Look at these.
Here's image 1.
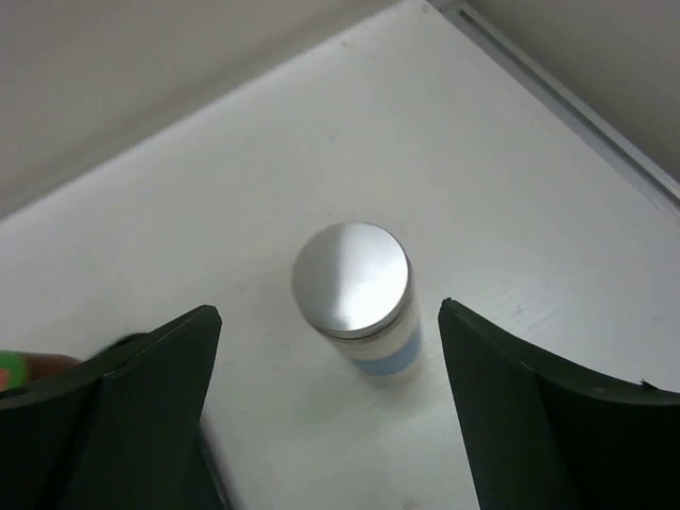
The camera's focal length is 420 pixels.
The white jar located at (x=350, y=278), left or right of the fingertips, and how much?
1.0 cm to the right
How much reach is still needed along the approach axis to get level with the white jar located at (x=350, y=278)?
Roughly 3.6 cm
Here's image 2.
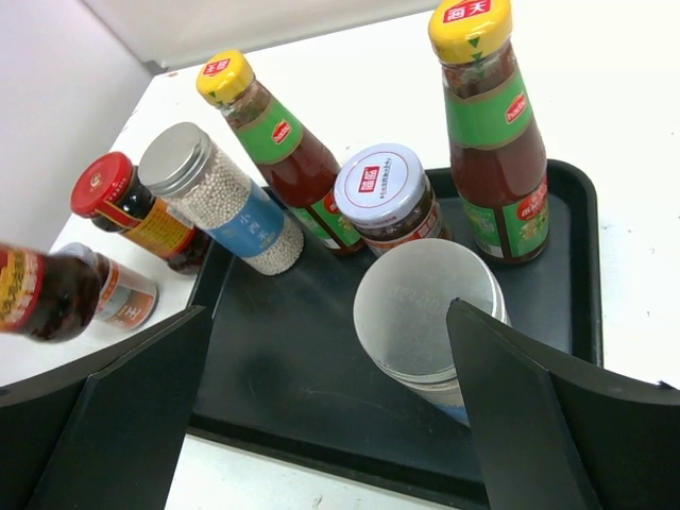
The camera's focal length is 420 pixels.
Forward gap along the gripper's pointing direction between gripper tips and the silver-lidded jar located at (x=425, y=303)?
Roughly 0.9 cm
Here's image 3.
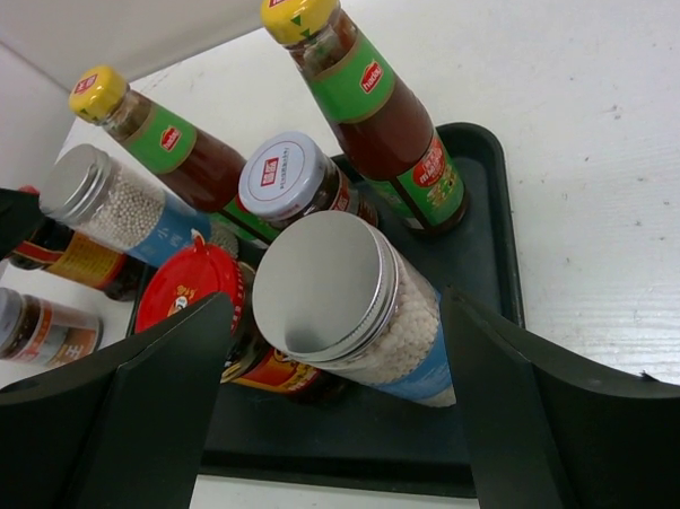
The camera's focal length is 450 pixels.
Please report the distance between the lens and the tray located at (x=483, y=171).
Roughly 31.9 cm
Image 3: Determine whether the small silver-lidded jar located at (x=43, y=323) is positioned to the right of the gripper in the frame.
Nope
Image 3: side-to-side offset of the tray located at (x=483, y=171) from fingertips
10.3 cm to the right
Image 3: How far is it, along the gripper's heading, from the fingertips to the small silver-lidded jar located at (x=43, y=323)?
Roughly 12.4 cm
